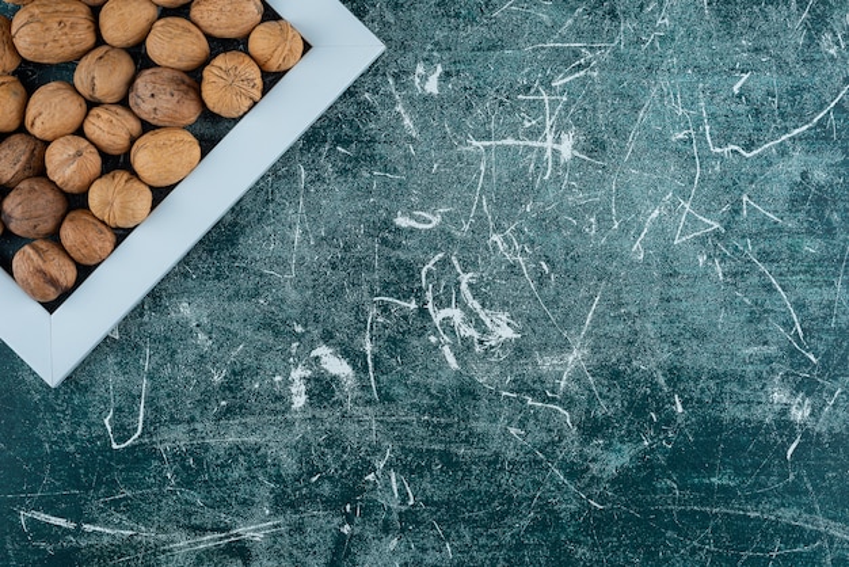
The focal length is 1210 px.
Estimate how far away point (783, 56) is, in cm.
72.9
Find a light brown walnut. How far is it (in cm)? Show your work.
Position in the image: (164, 156)
Edges: (133, 166), (200, 144)
Size in the image = sqrt((200 - 133)**2 + (166 - 144)**2) = 71 px
True size ~ 4.0 cm
Distance from the camera = focal length * true size / size in the image = 1210 * 4.0 / 71 = 68.2 cm
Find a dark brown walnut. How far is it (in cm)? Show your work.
Position in the image: (166, 96)
Edges: (130, 87), (202, 107)
Size in the image = sqrt((202 - 130)**2 + (107 - 87)**2) = 75 px
True size ~ 4.2 cm
Distance from the camera = focal length * true size / size in the image = 1210 * 4.2 / 75 = 67.8 cm
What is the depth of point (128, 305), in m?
0.703
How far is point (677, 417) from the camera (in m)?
0.733
